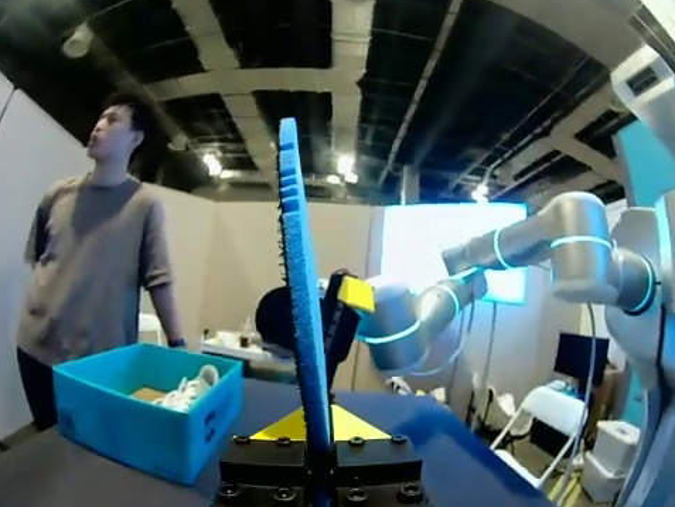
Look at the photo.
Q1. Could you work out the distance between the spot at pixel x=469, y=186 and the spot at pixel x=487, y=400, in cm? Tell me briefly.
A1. Close to 519 centimeters.

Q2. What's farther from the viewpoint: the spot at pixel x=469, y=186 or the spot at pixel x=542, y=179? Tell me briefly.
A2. That would be the spot at pixel x=469, y=186.

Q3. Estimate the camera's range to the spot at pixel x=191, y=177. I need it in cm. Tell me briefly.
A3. Approximately 611 centimeters.

